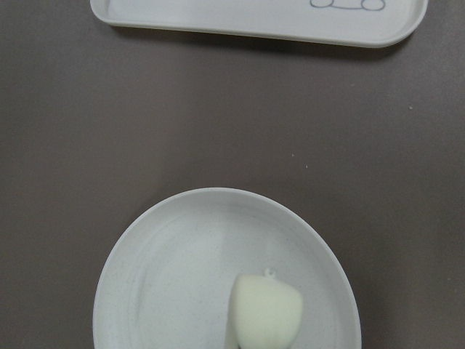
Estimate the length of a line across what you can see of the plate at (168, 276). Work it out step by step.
Physical size ≈ 17.8 cm
Edge pixels: (103, 268), (341, 268)
Apparent size = 341 - 103 = 238 px
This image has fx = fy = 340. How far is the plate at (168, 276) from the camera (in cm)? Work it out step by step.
Depth = focal length * physical size / apparent size = 340 * 17.8 / 238 = 25.4 cm
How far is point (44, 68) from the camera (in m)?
0.357
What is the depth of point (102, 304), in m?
0.261
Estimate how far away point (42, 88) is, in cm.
35.3
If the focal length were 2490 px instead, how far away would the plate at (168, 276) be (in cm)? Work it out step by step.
Depth = focal length * physical size / apparent size = 2490 * 17.8 / 238 = 186.2 cm
